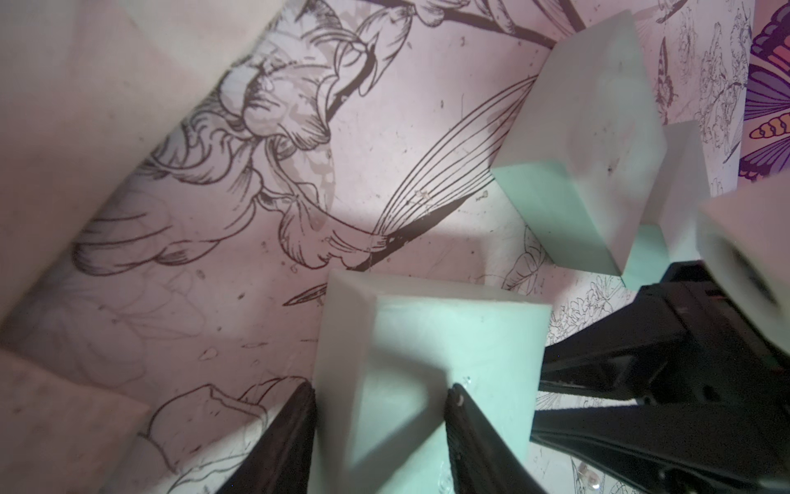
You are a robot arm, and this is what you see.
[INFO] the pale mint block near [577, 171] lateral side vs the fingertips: Right
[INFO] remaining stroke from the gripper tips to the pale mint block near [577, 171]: 5.9 cm
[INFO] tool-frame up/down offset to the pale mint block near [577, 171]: Up: 5.9 cm
